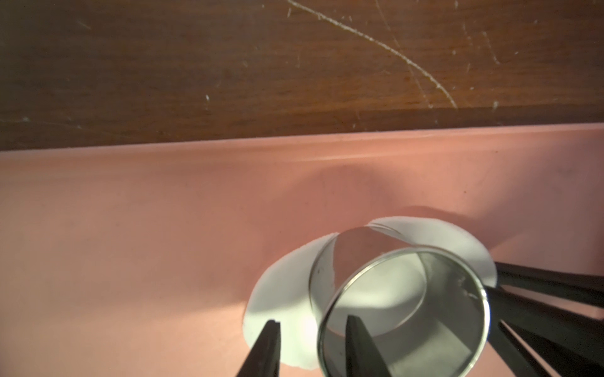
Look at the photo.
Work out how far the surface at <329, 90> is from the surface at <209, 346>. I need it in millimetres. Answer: ~140 mm.
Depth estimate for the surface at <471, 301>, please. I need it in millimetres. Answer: ~99 mm.
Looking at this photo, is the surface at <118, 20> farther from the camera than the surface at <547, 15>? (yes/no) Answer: No.
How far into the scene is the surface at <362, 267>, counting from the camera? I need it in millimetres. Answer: ~81 mm.
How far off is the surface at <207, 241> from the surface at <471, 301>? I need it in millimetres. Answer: ~129 mm.
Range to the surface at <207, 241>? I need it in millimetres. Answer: ~105 mm.
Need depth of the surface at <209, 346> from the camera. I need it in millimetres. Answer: ~114 mm.
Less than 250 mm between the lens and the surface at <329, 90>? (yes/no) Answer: Yes.
